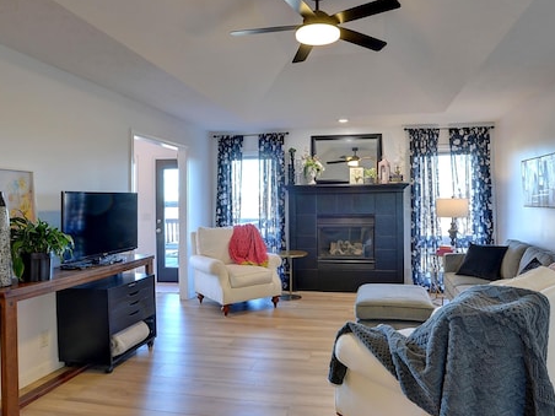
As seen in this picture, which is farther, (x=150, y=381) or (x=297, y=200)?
(x=297, y=200)

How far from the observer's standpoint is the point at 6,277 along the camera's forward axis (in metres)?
2.52

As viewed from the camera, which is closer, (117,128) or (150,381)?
(150,381)

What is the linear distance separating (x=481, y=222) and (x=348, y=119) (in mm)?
2507

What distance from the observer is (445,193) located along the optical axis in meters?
5.58

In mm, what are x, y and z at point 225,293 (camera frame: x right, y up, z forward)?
(-612, -1028, 4642)

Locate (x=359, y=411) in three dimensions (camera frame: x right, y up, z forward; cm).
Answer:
(44, -107, 200)

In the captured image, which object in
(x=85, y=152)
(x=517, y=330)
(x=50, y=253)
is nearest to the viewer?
(x=517, y=330)

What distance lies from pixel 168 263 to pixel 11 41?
4.24m

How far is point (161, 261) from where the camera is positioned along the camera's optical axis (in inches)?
251

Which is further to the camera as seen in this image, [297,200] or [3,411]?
[297,200]

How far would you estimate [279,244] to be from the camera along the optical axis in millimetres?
6118

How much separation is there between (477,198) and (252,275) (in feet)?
11.5

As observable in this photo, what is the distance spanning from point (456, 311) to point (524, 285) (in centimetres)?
55

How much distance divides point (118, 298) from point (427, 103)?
4031 mm

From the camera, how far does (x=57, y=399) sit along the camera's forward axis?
9.28 ft

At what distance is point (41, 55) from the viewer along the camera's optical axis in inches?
117

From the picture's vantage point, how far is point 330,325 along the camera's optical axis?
4.16m

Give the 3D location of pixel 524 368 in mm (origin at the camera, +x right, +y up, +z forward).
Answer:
(985, -639, 1460)

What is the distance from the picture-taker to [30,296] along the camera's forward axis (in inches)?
102

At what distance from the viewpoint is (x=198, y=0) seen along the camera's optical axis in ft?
9.64

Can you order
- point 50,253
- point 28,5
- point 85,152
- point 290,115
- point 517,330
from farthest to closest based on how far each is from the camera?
point 290,115, point 85,152, point 50,253, point 28,5, point 517,330

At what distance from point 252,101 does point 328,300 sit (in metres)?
2.86
